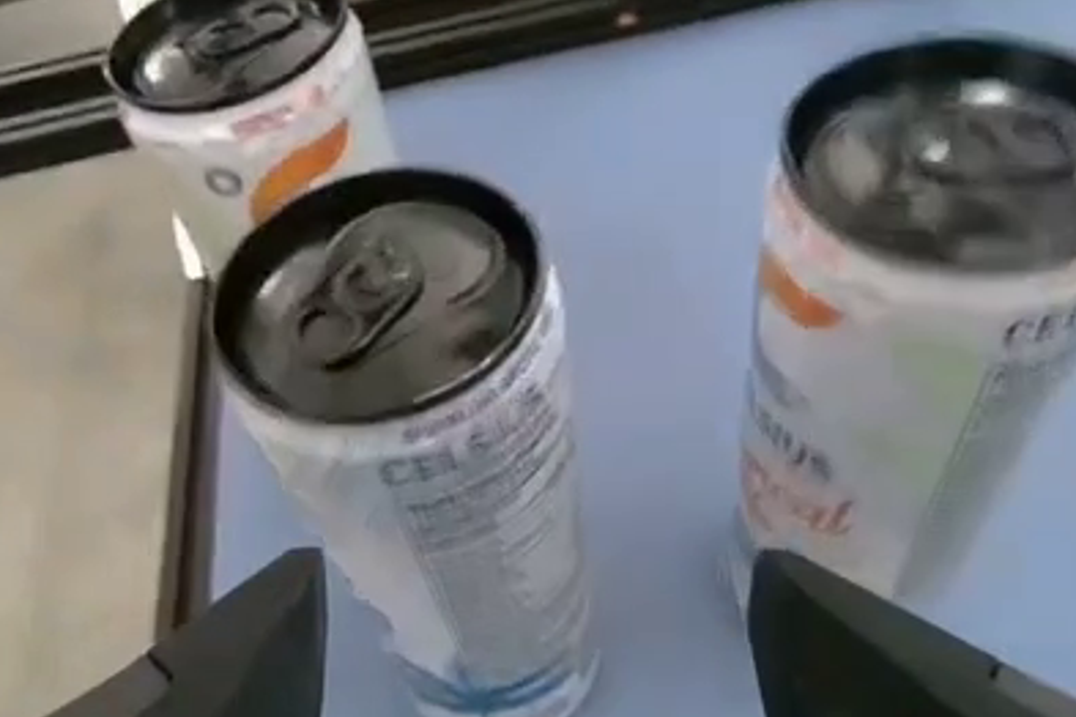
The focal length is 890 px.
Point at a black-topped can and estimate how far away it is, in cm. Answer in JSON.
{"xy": [242, 77], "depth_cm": 18.9}
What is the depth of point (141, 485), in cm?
133.7
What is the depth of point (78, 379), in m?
1.50
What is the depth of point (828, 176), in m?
0.14
